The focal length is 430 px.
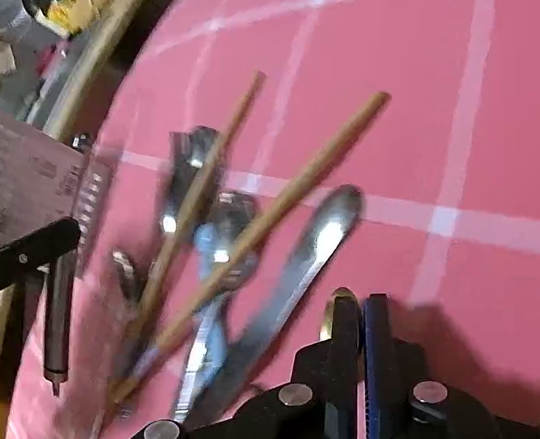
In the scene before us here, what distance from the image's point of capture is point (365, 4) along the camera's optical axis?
17.2cm

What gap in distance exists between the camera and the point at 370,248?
14.0 centimetres

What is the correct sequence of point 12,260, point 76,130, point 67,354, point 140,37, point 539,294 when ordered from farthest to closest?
point 140,37 > point 76,130 > point 67,354 > point 12,260 > point 539,294

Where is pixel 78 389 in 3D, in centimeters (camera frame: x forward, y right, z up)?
(28.1, -14.8, -12.5)

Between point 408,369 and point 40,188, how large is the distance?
1.078 ft

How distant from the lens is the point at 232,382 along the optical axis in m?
0.16

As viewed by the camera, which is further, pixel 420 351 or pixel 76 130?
pixel 76 130

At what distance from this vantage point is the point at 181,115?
27.9 cm

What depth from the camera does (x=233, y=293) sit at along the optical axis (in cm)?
18.9

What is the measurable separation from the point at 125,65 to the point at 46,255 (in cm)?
66.0

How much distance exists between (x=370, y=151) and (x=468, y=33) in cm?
5.6

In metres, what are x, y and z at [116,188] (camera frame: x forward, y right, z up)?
(0.342, -0.129, 0.024)

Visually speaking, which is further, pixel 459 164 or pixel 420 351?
pixel 459 164

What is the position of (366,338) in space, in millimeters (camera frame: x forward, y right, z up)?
(101, 23, -29)

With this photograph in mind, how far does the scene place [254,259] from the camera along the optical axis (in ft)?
0.60

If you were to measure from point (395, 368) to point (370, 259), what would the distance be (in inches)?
2.17

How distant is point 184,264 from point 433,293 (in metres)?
0.15

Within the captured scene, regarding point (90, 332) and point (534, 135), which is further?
point (90, 332)

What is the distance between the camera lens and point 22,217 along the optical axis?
309 millimetres

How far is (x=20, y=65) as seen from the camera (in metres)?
0.92

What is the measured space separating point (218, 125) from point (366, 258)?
13.4 cm

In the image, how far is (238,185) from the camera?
0.21 metres

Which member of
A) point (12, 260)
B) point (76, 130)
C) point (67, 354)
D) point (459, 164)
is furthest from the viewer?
point (76, 130)
